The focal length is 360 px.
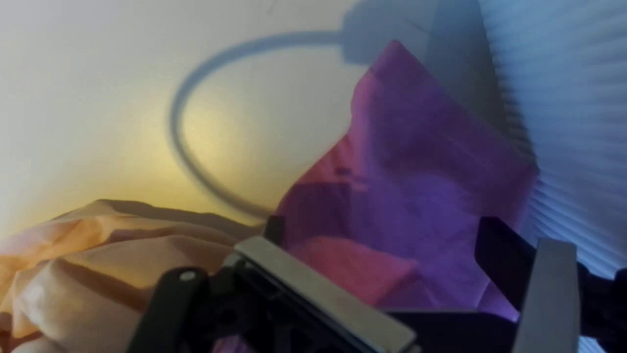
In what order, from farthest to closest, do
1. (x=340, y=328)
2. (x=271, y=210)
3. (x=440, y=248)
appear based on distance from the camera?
(x=271, y=210) > (x=440, y=248) > (x=340, y=328)

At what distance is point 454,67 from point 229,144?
124 mm

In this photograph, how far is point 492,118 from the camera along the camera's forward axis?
190mm

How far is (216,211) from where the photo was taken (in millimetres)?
201

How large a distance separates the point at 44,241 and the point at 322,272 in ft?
0.490

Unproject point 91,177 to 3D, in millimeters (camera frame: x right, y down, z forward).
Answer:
(-122, -1, 196)

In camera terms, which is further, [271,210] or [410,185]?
[271,210]

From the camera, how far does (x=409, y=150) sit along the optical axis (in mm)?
173

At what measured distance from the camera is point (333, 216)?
0.625 ft

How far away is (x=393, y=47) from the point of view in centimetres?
17.9

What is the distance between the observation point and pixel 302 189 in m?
0.195

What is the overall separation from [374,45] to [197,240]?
0.133 m

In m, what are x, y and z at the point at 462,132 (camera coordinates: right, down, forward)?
(0.067, -0.021, 0.164)

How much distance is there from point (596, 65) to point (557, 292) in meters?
0.070

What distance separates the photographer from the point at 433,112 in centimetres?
16.8

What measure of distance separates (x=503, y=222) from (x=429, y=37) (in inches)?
3.83

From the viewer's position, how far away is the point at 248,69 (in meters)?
0.185

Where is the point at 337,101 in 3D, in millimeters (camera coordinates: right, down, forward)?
(12, -40, 189)

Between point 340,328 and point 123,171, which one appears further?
point 123,171

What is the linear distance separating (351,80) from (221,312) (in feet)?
0.423

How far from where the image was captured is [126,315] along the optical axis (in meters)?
0.146

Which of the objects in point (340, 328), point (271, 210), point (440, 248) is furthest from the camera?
point (271, 210)
